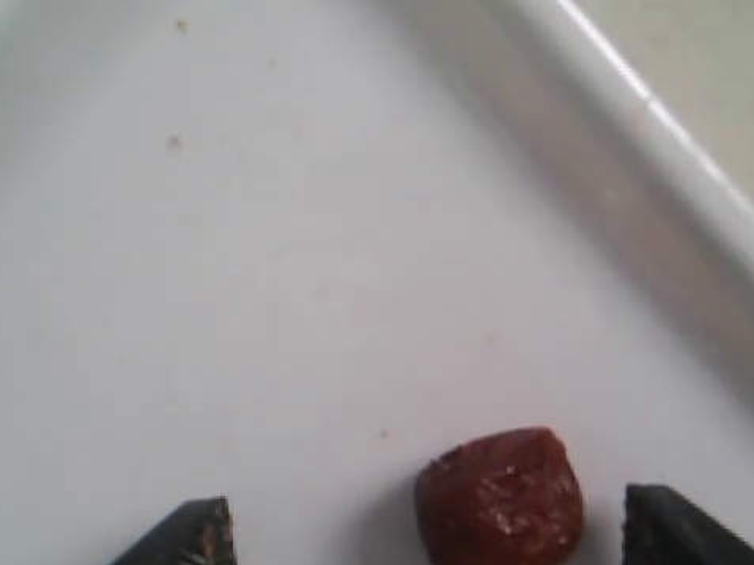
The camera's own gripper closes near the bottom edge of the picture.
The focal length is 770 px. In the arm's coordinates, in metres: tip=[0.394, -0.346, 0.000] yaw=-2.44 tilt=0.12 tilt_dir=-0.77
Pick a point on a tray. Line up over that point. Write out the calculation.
Tray: pixel (669, 158)
Spot straight below the gripper: (424, 548)
Gap right in the picture ≈ 0.035 m
Gap up in the picture ≈ 0.059 m
Picture right, in the arm's axes = (cos(yaw), sin(yaw)) = (cos(-2.44), sin(-2.44)) = (-0.764, -0.645)
Picture up, in the arm's axes = (-sin(yaw), cos(yaw)) = (0.645, -0.764)
Move = gap right * picture right + gap up * picture up = 0.035 * (-0.764, -0.645) + 0.059 * (0.645, -0.764) = (0.011, -0.068) m
Goal = tip + move = (0.394, -0.346) + (0.011, -0.068) = (0.405, -0.414) m
Distance to move = sqrt(0.011^2 + (-0.068)^2) = 0.069 m
Lined up before the move (within 0.02 m)? 0.069 >= 0.02, so no
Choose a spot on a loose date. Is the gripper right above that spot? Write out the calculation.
Loose date: pixel (499, 510)
Spot straight below the gripper: (424, 548)
Gap right in the picture ≈ 0.011 m
Gap up in the picture ≈ 0.009 m
Picture right, in the arm's axes = (cos(yaw), sin(yaw)) = (cos(-2.44), sin(-2.44)) = (-0.764, -0.645)
Picture up, in the arm's axes = (-sin(yaw), cos(yaw)) = (0.645, -0.764)
Move = gap right * picture right + gap up * picture up = 0.011 * (-0.764, -0.645) + 0.009 * (0.645, -0.764) = (-0.003, -0.014) m
Goal = tip + move = (0.394, -0.346) + (-0.003, -0.014) = (0.391, -0.360) m
Distance to move = sqrt((-0.003)^2 + (-0.014)^2) = 0.014 m
Lined up (within 0.02 m)? 0.014 < 0.02, so yes
